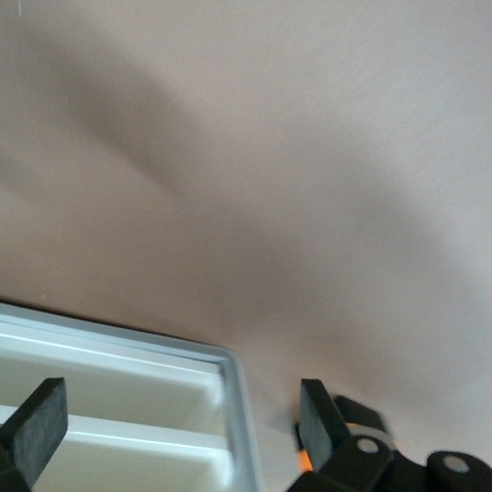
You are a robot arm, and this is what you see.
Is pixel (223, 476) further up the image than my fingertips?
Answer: No.
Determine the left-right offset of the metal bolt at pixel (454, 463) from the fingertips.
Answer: 7.0 centimeters right.
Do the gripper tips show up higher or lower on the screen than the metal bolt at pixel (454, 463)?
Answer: Higher.
